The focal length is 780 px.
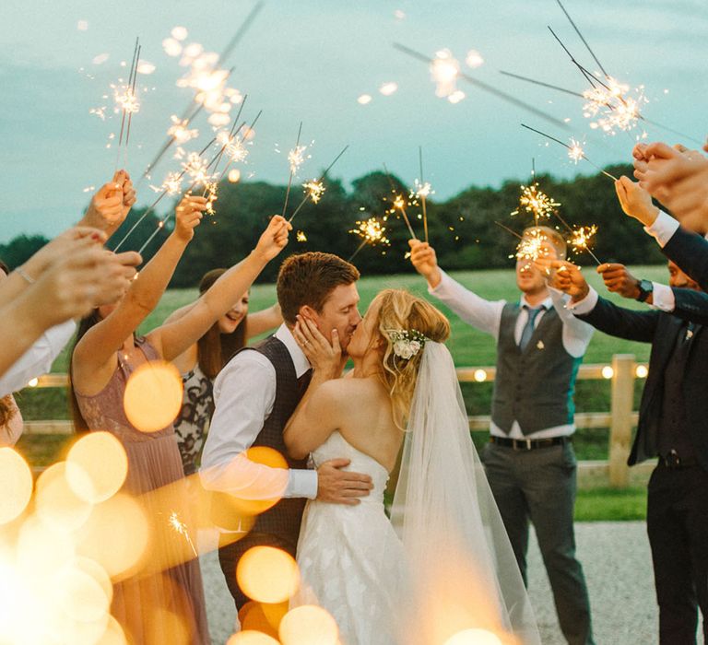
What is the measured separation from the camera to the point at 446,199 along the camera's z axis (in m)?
9.17

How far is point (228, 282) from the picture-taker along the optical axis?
3.04 meters

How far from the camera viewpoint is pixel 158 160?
95.6 inches

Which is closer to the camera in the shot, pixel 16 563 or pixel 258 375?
pixel 16 563

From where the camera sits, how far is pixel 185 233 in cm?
291

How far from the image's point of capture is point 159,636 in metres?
2.72

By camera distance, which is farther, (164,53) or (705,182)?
(164,53)

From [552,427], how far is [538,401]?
0.48 feet

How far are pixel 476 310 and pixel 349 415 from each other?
192cm

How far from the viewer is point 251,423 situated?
105 inches

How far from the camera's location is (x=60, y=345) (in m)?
1.55

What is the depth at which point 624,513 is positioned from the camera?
5988mm

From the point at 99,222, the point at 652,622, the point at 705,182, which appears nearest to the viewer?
the point at 705,182

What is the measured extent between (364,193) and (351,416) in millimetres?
2221

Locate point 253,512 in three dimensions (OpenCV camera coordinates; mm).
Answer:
(-362, 682, 2781)

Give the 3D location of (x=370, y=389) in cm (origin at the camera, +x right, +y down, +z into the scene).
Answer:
(6, 24, 283)

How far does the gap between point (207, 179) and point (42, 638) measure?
1661 millimetres

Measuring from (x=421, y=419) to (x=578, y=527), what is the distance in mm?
3335

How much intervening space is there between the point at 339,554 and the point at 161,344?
1.13 meters

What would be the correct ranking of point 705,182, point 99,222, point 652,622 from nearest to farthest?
point 705,182, point 99,222, point 652,622

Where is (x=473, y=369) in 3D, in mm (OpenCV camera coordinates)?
(1025, 408, 6668)

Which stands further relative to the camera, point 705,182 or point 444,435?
point 444,435

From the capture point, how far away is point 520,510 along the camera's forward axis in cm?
401
